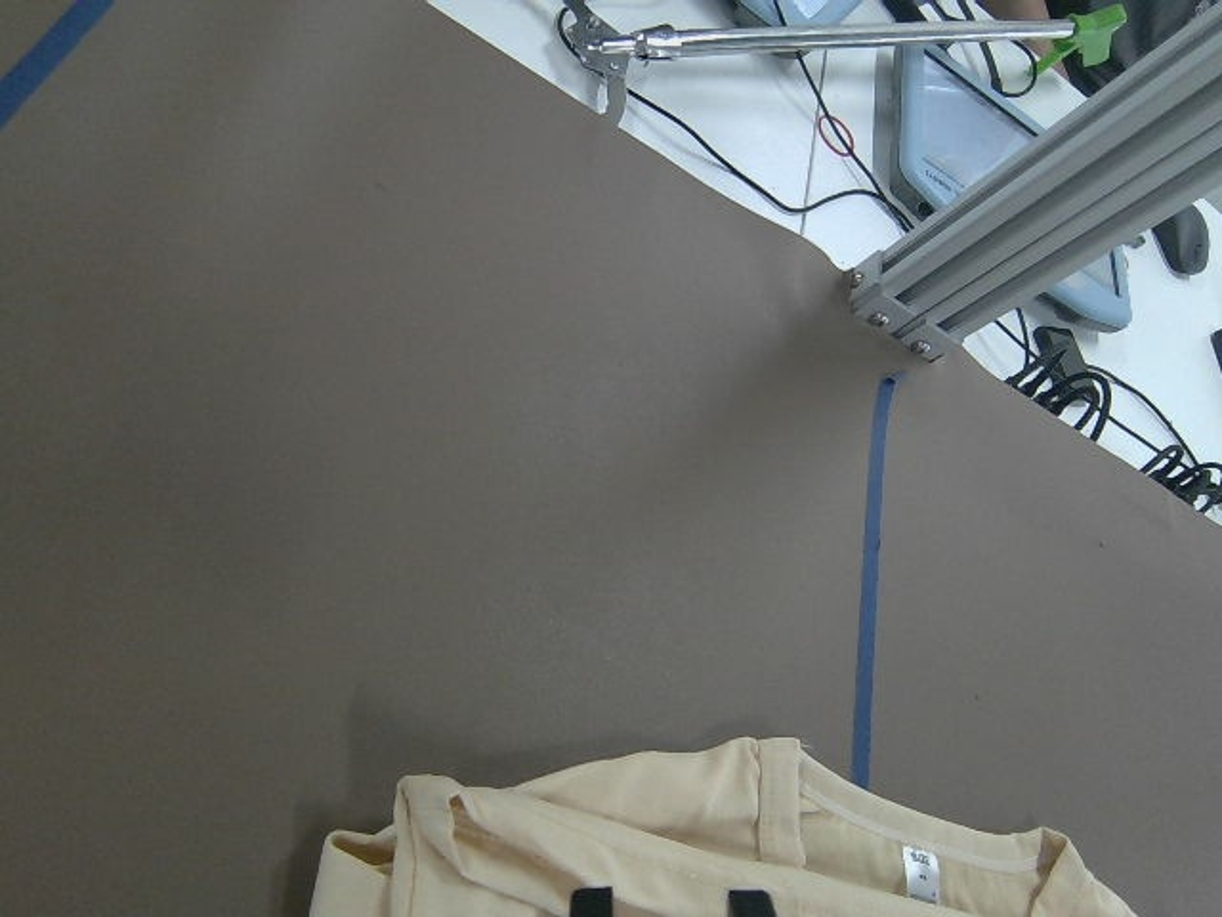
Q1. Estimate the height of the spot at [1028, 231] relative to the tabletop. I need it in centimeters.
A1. 10.2 centimeters.

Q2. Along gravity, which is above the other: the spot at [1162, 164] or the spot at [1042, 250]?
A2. The spot at [1162, 164].

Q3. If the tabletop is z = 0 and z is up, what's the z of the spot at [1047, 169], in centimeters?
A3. 12.8 centimeters.

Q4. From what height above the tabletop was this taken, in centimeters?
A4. 29.3 centimeters.

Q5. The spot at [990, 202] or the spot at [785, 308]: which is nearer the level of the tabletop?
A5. The spot at [785, 308].

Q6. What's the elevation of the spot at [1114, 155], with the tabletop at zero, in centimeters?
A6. 15.1 centimeters.

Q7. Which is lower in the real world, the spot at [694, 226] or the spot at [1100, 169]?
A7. The spot at [694, 226].

